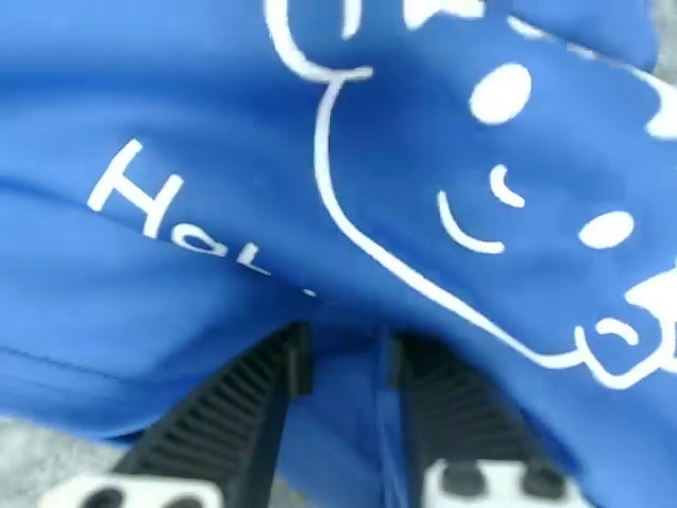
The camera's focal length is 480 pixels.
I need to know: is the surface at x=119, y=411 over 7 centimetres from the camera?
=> Yes
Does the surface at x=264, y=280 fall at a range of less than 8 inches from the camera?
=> Yes
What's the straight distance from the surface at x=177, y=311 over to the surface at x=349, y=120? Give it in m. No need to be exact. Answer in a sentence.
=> From the surface at x=177, y=311 to the surface at x=349, y=120 it is 0.06 metres.
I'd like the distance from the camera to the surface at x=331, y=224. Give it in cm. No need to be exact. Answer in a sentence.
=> The distance from the camera to the surface at x=331, y=224 is 11 centimetres.
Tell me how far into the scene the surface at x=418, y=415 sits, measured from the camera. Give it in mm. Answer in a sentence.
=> Looking through the camera, the surface at x=418, y=415 is about 93 millimetres away.
